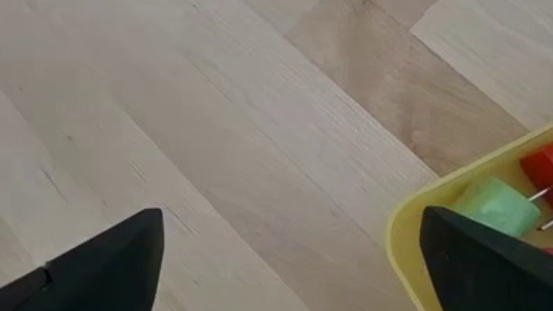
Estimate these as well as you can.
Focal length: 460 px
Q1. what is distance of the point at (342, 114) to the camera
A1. 24.2 centimeters.

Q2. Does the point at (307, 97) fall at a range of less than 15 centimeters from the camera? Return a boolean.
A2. False

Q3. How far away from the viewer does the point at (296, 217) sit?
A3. 23.5 centimeters.

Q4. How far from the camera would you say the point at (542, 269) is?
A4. 7.4 centimeters.

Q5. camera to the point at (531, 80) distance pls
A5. 23.4 centimeters.

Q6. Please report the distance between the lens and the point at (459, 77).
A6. 23.9 centimeters.

